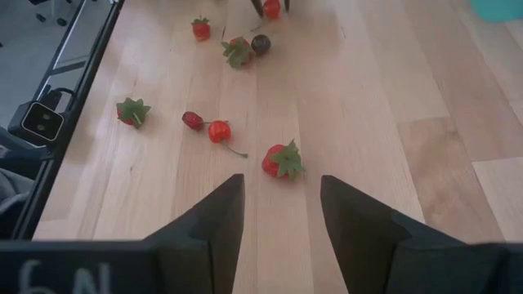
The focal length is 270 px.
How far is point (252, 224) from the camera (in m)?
0.246
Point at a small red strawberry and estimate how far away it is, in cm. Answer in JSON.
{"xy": [282, 167], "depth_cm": 23.6}
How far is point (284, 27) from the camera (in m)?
0.362
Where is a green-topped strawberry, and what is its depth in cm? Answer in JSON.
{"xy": [131, 109], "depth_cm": 33.0}
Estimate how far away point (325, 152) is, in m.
0.260
